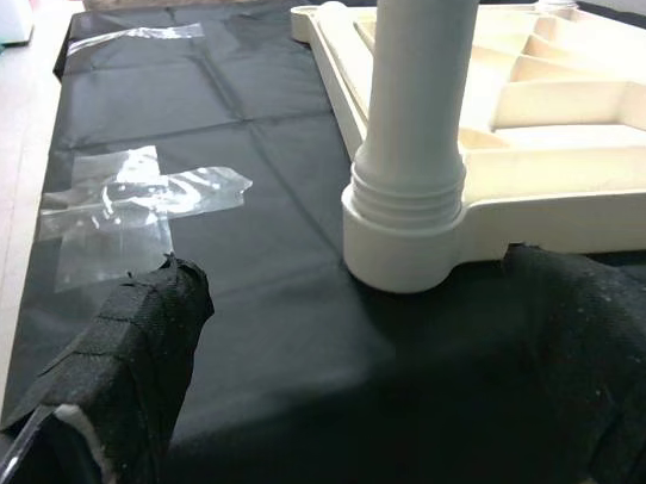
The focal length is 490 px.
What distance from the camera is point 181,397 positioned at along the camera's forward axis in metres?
0.088

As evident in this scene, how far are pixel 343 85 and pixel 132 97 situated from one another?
21.2 centimetres

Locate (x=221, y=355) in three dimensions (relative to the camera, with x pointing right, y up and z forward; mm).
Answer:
(-40, -45, 195)

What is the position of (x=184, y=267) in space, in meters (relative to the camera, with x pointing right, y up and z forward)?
(-0.027, -0.005, 0.094)

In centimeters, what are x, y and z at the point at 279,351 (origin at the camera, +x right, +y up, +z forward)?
(-1.7, -4.4, 19.8)

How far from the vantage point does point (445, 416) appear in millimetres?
193

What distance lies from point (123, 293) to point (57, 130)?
368mm

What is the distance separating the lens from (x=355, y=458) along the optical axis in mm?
182

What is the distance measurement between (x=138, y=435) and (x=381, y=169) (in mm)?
154

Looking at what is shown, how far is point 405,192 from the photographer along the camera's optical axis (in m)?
0.203

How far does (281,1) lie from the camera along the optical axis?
0.804 meters

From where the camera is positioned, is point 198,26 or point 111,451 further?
point 198,26

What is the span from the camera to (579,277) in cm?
7.9

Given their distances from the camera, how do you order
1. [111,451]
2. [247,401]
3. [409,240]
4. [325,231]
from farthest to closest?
[325,231], [409,240], [247,401], [111,451]

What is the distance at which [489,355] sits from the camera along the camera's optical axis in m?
0.197

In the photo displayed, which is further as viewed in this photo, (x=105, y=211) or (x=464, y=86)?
(x=105, y=211)

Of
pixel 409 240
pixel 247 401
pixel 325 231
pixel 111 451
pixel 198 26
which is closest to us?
pixel 111 451

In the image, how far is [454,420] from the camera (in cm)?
19.5

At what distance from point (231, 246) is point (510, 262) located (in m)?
0.179

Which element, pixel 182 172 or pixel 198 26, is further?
pixel 198 26

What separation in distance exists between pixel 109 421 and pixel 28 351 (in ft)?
0.547

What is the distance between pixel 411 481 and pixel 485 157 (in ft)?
0.512

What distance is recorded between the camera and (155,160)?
1.118 feet
